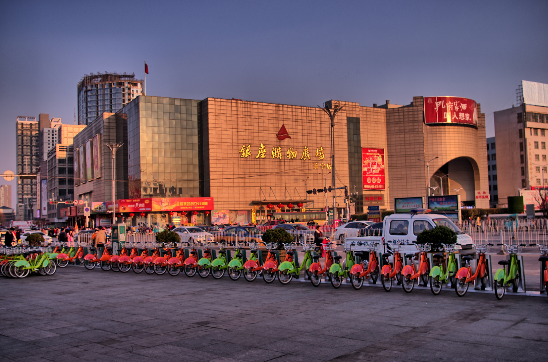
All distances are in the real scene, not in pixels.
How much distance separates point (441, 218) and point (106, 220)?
215 feet

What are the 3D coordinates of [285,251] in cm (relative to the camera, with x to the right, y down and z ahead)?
(50, 295, 1919)

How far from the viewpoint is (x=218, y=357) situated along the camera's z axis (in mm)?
6680

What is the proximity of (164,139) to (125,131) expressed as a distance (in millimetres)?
10883

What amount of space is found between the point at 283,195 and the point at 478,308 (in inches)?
2645

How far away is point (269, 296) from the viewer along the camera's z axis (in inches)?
469

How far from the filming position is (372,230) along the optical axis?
24.0m

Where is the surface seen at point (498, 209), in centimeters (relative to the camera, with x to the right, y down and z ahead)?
(3132, 395, 6412)

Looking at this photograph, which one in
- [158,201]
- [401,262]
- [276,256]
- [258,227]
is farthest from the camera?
[158,201]

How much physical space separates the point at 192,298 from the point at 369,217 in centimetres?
3413

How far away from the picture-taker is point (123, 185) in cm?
7562

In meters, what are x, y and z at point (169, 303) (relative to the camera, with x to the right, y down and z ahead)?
(-2.56, 3.01, 11.30)

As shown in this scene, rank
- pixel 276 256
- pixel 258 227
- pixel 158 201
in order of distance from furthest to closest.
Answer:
pixel 158 201 → pixel 258 227 → pixel 276 256

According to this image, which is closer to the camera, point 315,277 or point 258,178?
point 315,277

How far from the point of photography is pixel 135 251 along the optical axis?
19.0m

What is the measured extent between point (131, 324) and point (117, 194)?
2785 inches

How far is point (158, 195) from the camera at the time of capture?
6912 cm

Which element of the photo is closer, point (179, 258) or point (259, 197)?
point (179, 258)

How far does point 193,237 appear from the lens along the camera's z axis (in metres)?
33.9

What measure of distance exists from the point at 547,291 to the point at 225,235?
22.2 metres

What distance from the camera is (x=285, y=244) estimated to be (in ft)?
50.8

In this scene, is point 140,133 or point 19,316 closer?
point 19,316

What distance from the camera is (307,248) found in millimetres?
14203
